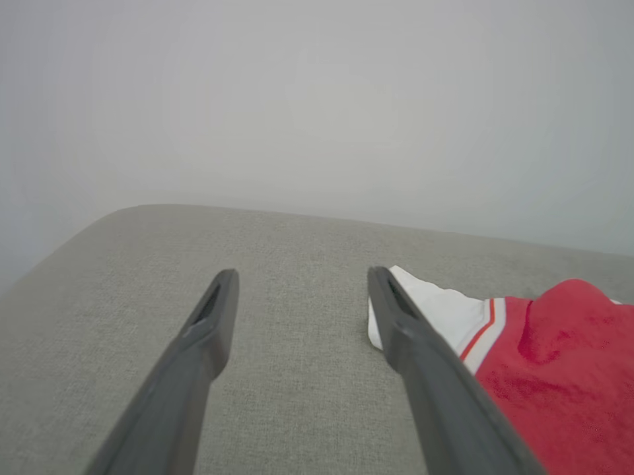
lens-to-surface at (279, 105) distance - 53.8 centimeters
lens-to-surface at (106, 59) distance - 49.4 centimeters
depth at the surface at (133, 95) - 52.4 centimeters
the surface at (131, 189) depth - 61.2 centimeters
